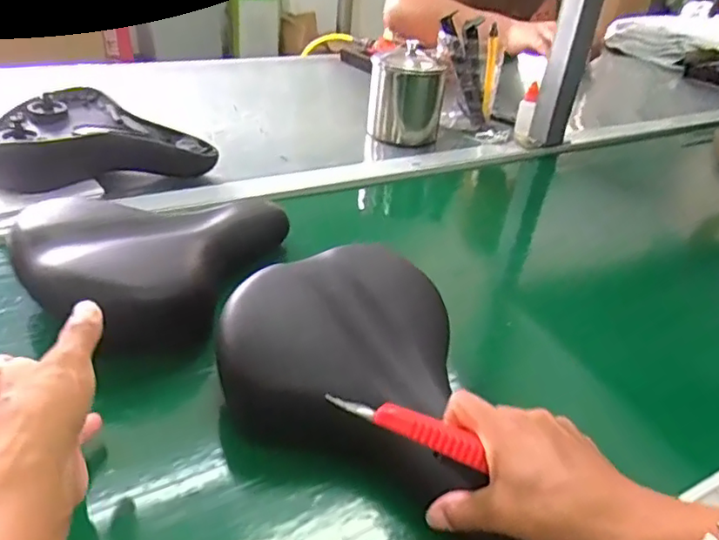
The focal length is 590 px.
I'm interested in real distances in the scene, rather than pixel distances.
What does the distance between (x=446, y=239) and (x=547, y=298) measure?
701mm

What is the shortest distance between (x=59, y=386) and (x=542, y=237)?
1467 mm

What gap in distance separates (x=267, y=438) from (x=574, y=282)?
1340 mm

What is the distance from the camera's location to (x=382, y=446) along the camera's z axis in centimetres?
39.1

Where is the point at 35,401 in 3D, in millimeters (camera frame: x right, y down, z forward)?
(-154, 62, 283)

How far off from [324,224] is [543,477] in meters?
0.769

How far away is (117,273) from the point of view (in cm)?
50.3

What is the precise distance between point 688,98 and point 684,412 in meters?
0.753

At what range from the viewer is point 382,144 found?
0.917 meters

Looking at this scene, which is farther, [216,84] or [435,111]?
[216,84]

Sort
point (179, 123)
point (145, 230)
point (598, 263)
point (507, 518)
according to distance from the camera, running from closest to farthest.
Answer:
point (507, 518) < point (145, 230) < point (179, 123) < point (598, 263)

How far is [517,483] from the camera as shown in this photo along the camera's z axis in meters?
0.310

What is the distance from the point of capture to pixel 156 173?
0.719 m

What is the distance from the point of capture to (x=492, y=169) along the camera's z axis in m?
1.031

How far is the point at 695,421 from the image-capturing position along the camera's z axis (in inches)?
55.78

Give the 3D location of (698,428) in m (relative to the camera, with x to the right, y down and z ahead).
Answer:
(0.807, 0.378, 1.415)

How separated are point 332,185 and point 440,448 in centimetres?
51.2

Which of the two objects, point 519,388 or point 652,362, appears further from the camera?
point 652,362

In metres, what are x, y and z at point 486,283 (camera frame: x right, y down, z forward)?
(0.229, 0.024, 1.074)

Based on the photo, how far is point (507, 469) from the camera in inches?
12.51

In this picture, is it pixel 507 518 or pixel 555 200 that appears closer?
pixel 507 518

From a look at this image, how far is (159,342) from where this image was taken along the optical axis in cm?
55.4

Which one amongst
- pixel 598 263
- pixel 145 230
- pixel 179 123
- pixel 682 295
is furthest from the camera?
pixel 598 263
